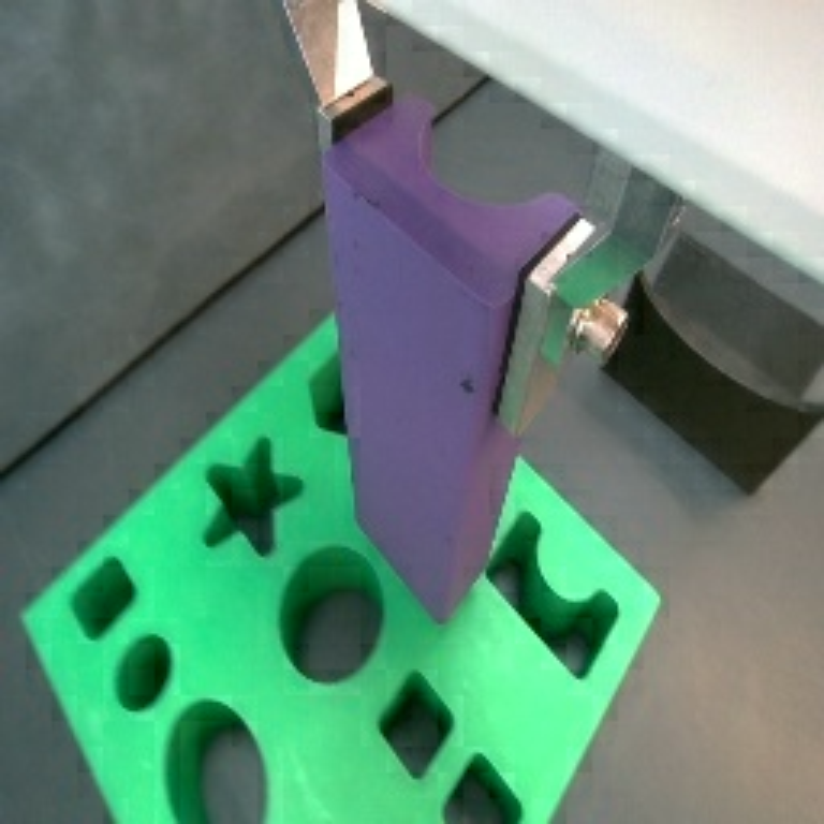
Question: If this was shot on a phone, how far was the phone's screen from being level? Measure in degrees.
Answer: 34 deg.

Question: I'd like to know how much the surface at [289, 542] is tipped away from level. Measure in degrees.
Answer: 1 deg.

